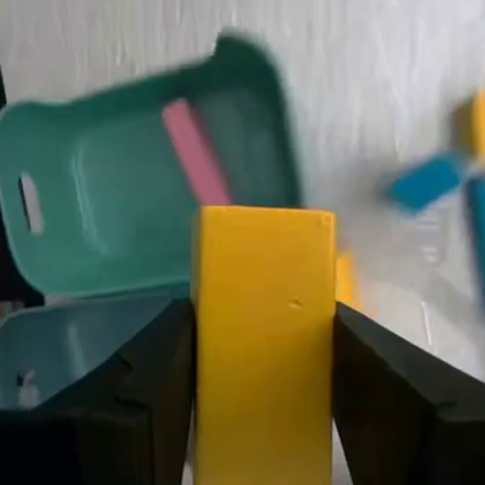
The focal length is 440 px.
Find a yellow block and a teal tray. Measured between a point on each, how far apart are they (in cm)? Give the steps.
Yellow block: at (262, 336), depth ≈ 9.0 cm
Teal tray: at (101, 189), depth ≈ 28.1 cm
Difference across the image ≈ 9.9 cm
Depth difference = 28.1 - 9.0 = 19.1 cm
Total distance = √(difference across the image² + depth difference²) = √(9.9² + 19.1²) = 21.5 cm
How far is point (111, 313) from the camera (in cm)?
28.6
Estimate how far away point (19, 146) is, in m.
0.24
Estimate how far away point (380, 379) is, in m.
0.07
